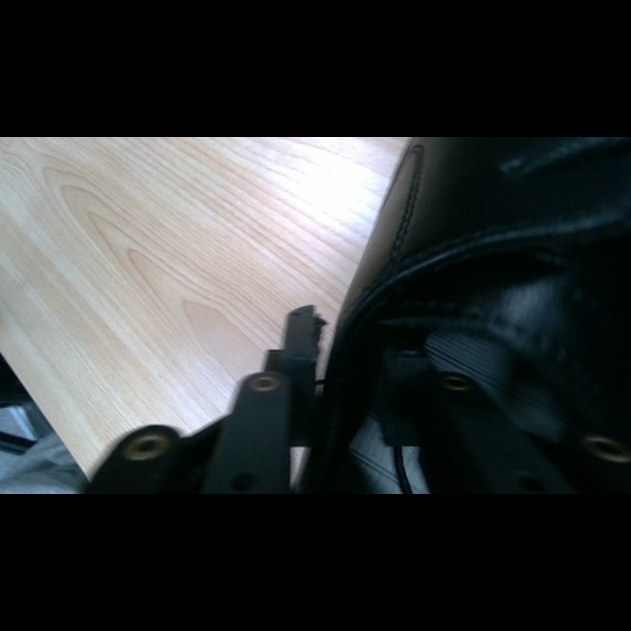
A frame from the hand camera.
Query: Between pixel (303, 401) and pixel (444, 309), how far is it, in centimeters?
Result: Somewhere around 4.3 cm.
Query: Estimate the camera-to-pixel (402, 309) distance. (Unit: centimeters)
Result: About 8.4 cm.
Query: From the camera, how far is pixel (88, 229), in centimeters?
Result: Maybe 22.3 cm.
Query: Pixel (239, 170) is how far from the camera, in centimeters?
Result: The depth is 18.8 cm.
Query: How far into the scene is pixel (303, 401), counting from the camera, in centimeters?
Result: That's 8.2 cm.
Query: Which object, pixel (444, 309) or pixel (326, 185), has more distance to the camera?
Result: The farther one is pixel (326, 185).
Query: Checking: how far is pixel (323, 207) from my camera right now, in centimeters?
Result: Roughly 16.8 cm.
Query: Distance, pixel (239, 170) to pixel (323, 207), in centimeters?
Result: Somewhere around 6.0 cm.
